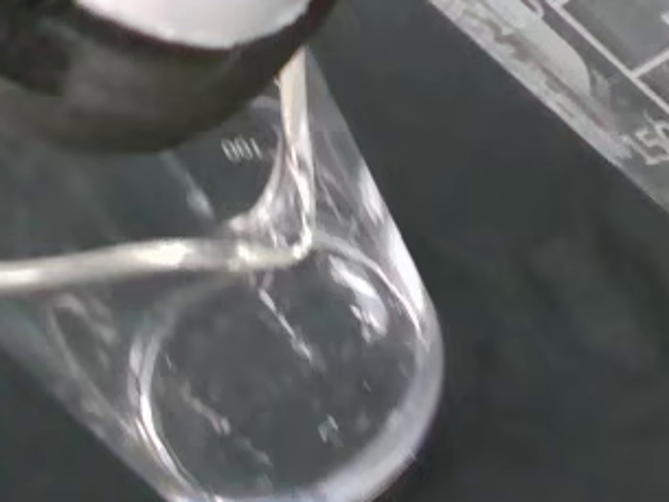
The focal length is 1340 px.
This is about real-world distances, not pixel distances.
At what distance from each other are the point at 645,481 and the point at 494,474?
0.029m

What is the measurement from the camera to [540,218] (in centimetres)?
28.1

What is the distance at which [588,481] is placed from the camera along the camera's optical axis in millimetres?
248

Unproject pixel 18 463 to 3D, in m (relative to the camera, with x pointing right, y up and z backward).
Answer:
(-0.064, -0.044, -0.287)

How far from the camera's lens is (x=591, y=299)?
10.52 inches

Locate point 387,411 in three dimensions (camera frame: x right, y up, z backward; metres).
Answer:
(0.010, -0.032, -0.267)

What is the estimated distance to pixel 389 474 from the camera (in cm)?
25.8

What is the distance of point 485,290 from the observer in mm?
276

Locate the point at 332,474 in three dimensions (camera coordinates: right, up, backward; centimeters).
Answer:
(0.0, -4.3, -26.1)

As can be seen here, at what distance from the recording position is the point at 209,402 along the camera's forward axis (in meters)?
0.280

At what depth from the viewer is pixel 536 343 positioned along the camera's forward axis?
0.872 feet

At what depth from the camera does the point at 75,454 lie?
0.284 m

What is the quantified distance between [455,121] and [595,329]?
6.4 cm

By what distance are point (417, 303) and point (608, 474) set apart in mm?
53

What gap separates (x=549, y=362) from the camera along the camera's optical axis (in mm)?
263
